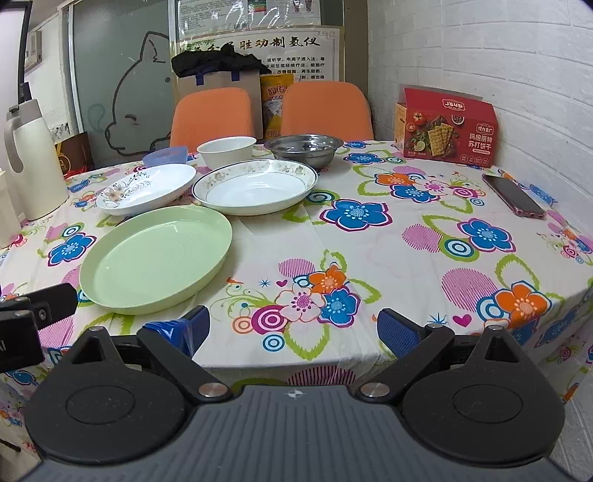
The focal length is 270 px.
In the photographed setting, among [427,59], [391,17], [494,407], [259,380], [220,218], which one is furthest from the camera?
[391,17]

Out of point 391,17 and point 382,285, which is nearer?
point 382,285

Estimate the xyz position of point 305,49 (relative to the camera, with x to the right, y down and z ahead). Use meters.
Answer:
(0.051, -1.060, 1.256)

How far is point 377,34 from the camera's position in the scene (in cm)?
108.1

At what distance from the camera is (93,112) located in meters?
1.334

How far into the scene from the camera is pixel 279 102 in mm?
1320

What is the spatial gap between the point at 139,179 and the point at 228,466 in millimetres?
545

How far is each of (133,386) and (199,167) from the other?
0.555m

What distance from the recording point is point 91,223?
37.2cm

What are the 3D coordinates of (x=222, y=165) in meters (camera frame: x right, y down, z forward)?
(-0.138, -0.142, 0.487)

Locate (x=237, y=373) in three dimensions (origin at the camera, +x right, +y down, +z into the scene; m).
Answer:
(-0.044, 0.097, 0.184)

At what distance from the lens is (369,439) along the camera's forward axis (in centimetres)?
4.0

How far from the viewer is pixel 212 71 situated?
1138mm

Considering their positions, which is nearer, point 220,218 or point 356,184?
point 220,218

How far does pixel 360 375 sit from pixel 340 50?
1.599 metres

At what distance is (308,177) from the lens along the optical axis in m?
0.404

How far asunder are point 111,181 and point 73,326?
1.524 ft

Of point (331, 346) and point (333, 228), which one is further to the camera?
point (333, 228)

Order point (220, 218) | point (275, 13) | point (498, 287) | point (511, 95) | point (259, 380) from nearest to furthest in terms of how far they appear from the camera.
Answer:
point (259, 380)
point (498, 287)
point (220, 218)
point (511, 95)
point (275, 13)

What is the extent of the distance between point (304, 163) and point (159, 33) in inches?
59.66

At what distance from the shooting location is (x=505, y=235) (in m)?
0.298

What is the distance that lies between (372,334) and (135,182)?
1.599ft

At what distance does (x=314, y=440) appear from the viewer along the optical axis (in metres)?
0.041
